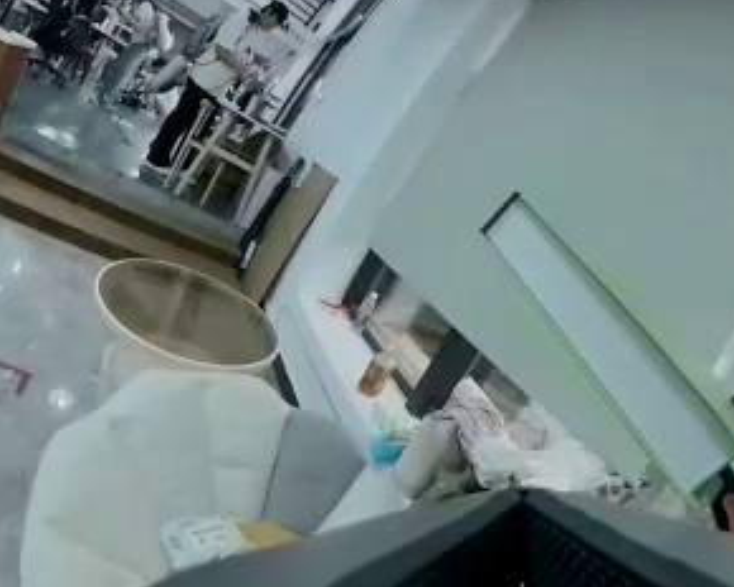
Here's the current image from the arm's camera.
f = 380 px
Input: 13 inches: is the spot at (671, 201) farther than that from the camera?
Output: yes
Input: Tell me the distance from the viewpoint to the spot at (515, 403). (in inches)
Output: ~55.0 inches
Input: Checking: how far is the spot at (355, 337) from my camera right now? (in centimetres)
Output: ~200.5 centimetres
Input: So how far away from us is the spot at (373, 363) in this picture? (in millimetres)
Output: ~1454 millimetres
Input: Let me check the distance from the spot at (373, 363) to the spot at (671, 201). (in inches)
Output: ~45.5 inches
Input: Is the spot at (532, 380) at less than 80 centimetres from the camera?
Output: no
